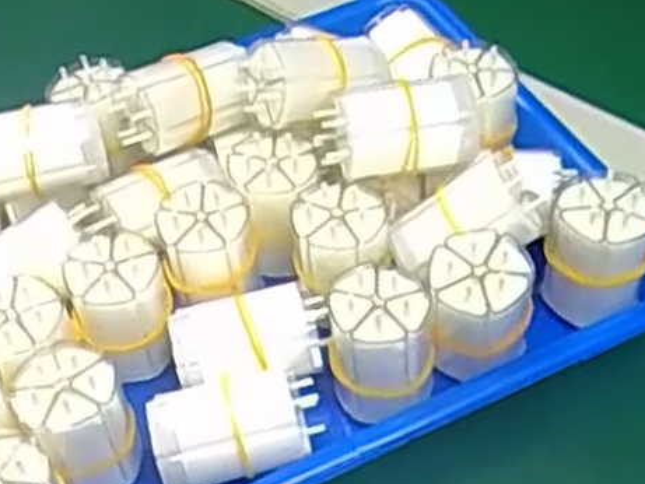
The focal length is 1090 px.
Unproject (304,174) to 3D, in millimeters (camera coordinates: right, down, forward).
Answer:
(-8, -29, 461)

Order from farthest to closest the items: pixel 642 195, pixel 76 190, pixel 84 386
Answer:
pixel 76 190, pixel 642 195, pixel 84 386

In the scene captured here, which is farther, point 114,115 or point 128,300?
point 114,115

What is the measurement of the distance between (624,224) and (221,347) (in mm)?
164

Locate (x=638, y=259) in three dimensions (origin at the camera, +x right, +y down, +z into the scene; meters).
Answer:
(0.123, 0.007, 0.432)

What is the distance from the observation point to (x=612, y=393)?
43.6 cm

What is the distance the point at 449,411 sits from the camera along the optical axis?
41.8 centimetres

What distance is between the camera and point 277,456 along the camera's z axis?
0.41 m

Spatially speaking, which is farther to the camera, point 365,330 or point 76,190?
point 76,190

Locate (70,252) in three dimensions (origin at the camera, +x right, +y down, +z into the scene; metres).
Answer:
(-0.102, 0.004, 0.436)

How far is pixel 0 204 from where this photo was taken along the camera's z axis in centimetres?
47.4

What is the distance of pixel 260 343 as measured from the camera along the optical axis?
1.411ft

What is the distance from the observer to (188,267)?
1.460 feet

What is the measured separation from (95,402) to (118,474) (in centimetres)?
4.1

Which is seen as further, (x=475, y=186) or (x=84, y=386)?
(x=475, y=186)

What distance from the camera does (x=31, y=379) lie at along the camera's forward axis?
398mm

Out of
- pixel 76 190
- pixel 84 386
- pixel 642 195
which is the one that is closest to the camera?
pixel 84 386

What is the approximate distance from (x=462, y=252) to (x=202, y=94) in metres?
0.14

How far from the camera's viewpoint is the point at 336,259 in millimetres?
433

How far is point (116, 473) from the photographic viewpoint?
0.42 meters

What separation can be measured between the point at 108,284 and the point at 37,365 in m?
0.04

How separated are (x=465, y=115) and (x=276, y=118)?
8.2 cm

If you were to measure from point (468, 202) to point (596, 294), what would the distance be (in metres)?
0.07
